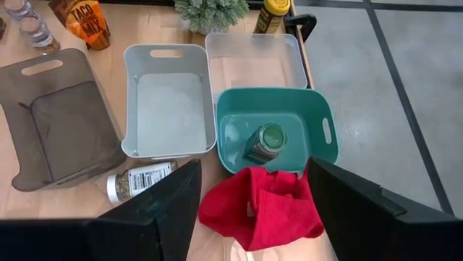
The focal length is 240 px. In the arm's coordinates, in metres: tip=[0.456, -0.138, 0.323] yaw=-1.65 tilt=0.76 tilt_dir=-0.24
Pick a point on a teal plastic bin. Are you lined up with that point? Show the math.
Teal plastic bin: pixel (251, 107)
Where the gripper would land if it went straight down: (210, 211)
Gap right in the image ≈ 0.073 m
Gap up in the image ≈ 0.190 m
Image right, in the arm's axes = (cos(yaw), sin(yaw)) = (cos(-1.65), sin(-1.65)) = (-0.079, -0.997)
Image up, in the arm's axes = (-sin(yaw), cos(yaw)) = (0.997, -0.079)
Move = gap right × image right + gap up × image up = 0.073 × (-0.079, -0.997) + 0.190 × (0.997, -0.079) = (0.184, -0.088) m
Goal = tip + move = (0.456, -0.138) + (0.184, -0.088) = (0.640, -0.226) m
Length of the move = √(0.184² + (-0.088)²) = 0.204 m
Lined up (within 0.02 m)? 0.204 ≥ 0.02, so no
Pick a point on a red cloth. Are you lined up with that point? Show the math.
Red cloth: pixel (257, 207)
Where the gripper would land if it went straight down: (210, 211)
Gap right in the image ≈ 0.062 m
Gap up in the image ≈ 0.001 m
Image right, in the arm's axes = (cos(yaw), sin(yaw)) = (cos(-1.65), sin(-1.65)) = (-0.079, -0.997)
Image up, in the arm's axes = (-sin(yaw), cos(yaw)) = (0.997, -0.079)
Move = gap right × image right + gap up × image up = 0.062 × (-0.079, -0.997) + 0.001 × (0.997, -0.079) = (-0.004, -0.062) m
Goal = tip + move = (0.456, -0.138) + (-0.004, -0.062) = (0.452, -0.200) m
Length of the move = √((-0.004)² + (-0.062)²) = 0.062 m
Lined up (within 0.02 m)? 0.062 ≥ 0.02, so no
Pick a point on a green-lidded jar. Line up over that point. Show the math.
Green-lidded jar: pixel (268, 141)
Where the gripper would land if it went straight down: (210, 211)
Gap right in the image ≈ 0.075 m
Gap up in the image ≈ 0.090 m
Image right, in the arm's axes = (cos(yaw), sin(yaw)) = (cos(-1.65), sin(-1.65)) = (-0.079, -0.997)
Image up, in the arm's axes = (-sin(yaw), cos(yaw)) = (0.997, -0.079)
Move = gap right × image right + gap up × image up = 0.075 × (-0.079, -0.997) + 0.090 × (0.997, -0.079) = (0.084, -0.082) m
Goal = tip + move = (0.456, -0.138) + (0.084, -0.082) = (0.540, -0.220) m
Length of the move = √(0.084² + (-0.082)²) = 0.117 m
Lined up already (within 0.02 m)? 0.117 ≥ 0.02, so no
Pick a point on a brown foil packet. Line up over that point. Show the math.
Brown foil packet: pixel (77, 13)
Where the gripper would land if it went straight down: (210, 211)
Gap right in the image ≈ -0.239 m
Gap up in the image ≈ 0.308 m
Image right, in the arm's axes = (cos(yaw), sin(yaw)) = (cos(-1.65), sin(-1.65)) = (-0.079, -0.997)
Image up, in the arm's axes = (-sin(yaw), cos(yaw)) = (0.997, -0.079)
Move = gap right × image right + gap up × image up = -0.239 × (-0.079, -0.997) + 0.308 × (0.997, -0.079) = (0.326, 0.214) m
Goal = tip + move = (0.456, -0.138) + (0.326, 0.214) = (0.782, 0.076) m
Length of the move = √(0.326² + 0.214²) = 0.390 m
Lined up already (within 0.02 m)? 0.390 ≥ 0.02, so no
